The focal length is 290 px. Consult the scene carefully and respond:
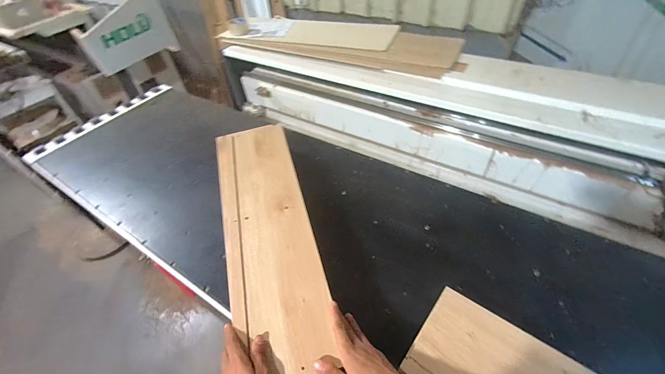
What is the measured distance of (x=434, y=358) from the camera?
47.0cm

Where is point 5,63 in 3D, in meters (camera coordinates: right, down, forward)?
(-1.828, -0.688, 1.620)

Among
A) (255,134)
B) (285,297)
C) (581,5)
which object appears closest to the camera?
(285,297)

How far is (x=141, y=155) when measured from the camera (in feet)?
3.266

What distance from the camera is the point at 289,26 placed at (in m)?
1.417

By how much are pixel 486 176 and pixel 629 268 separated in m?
0.496

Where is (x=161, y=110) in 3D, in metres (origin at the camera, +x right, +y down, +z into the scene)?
(-0.682, -0.306, 1.152)

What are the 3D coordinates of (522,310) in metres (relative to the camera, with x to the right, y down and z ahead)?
(0.393, 0.255, 0.591)

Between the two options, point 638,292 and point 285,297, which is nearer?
point 285,297

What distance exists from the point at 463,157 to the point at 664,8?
1011mm

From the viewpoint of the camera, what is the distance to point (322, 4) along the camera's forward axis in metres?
1.863

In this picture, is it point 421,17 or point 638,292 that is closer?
point 638,292

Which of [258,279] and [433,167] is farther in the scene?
[433,167]

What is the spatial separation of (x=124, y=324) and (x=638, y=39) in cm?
278.4

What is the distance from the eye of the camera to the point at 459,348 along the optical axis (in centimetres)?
48.1

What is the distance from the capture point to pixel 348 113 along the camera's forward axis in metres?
1.208

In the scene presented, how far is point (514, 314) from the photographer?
0.584 metres

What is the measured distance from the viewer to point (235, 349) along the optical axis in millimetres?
443

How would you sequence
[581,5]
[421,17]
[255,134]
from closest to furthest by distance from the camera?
[255,134] → [581,5] → [421,17]

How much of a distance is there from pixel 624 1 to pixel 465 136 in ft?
3.148

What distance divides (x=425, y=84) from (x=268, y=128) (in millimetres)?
549

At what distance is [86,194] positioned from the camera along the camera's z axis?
882mm
